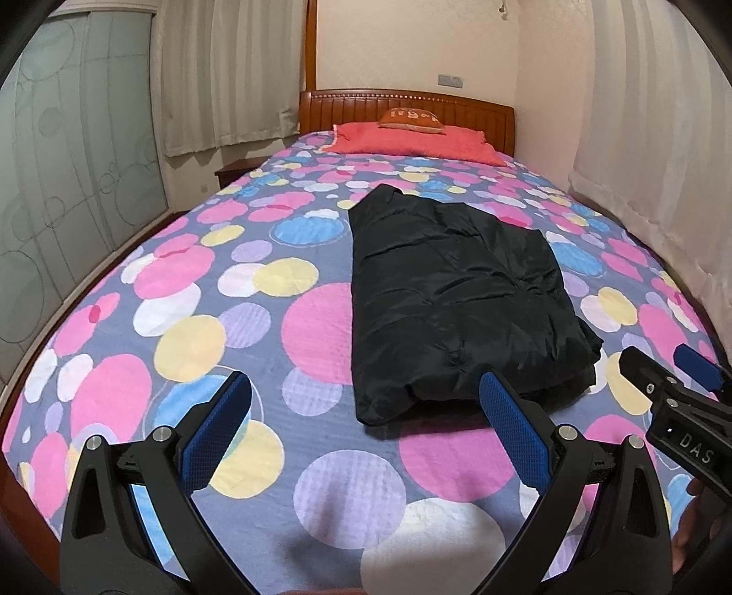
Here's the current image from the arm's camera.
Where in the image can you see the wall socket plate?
[451, 81]
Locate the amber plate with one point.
I can't find the amber plate in this picture.
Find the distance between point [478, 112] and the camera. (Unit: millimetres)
The scene depth at point [478, 112] is 1480 millimeters.
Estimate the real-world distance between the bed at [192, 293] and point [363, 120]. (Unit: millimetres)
As the crow flies, the bed at [192, 293] to point [363, 120] is 1700 millimeters.
